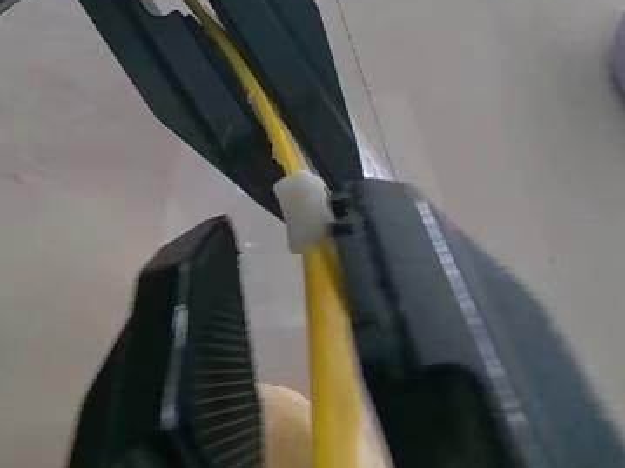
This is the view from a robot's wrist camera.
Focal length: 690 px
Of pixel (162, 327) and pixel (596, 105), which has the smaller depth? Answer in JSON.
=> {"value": "pixel (162, 327)"}
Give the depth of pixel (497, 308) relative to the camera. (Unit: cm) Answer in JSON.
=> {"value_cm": 6.9}
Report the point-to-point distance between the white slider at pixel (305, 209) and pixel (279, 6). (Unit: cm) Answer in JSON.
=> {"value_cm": 4.8}
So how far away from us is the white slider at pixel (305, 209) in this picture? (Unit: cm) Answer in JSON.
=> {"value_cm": 9.0}
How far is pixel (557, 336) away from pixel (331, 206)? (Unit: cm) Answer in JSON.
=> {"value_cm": 3.2}
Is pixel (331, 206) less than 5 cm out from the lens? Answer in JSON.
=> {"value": false}
